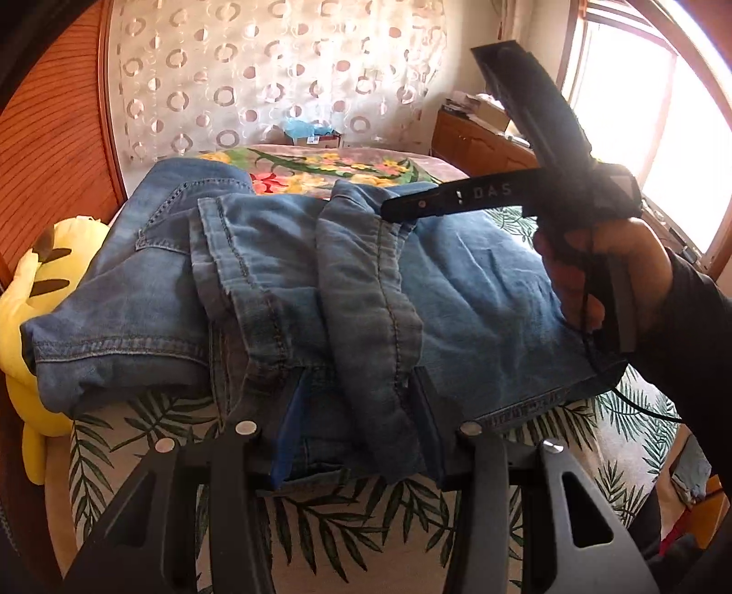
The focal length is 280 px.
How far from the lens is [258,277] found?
13.9 cm

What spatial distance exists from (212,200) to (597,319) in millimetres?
279

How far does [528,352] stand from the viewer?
15.3 centimetres

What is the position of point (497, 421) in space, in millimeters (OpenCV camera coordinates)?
(76, 63, 132)

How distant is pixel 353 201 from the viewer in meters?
0.19

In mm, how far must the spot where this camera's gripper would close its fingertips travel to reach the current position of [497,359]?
80

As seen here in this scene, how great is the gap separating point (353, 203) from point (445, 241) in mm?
74

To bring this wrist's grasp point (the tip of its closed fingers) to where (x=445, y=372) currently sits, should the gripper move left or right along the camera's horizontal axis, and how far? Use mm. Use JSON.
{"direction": "right", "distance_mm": 44}

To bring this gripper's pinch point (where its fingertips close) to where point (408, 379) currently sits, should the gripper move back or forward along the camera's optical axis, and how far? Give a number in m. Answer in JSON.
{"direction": "back", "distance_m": 0.025}

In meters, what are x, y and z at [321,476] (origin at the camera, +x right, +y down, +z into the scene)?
(-0.016, 0.073, 0.106)

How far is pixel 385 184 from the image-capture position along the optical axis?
0.99 metres

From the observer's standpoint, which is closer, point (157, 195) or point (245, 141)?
point (157, 195)

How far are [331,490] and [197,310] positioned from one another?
0.12 meters

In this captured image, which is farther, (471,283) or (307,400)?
(471,283)

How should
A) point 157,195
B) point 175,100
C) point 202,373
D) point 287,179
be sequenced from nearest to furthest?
1. point 202,373
2. point 157,195
3. point 287,179
4. point 175,100

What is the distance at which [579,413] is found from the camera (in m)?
0.17

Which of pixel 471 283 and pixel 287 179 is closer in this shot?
pixel 471 283

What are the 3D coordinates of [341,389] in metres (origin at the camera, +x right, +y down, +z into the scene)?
(-0.007, 0.035, 0.117)

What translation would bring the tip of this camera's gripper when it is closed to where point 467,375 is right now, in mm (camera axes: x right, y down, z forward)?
(57, 1, 6)

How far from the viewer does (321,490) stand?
12.5 centimetres

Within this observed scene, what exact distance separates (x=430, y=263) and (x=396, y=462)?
5.01 inches

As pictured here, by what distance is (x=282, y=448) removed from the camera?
0.236 feet

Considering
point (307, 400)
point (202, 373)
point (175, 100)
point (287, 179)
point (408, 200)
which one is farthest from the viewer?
point (175, 100)

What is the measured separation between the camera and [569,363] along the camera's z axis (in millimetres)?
152

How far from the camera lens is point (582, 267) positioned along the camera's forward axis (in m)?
0.13

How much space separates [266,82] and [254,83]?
7.2cm

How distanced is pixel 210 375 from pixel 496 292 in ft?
0.61
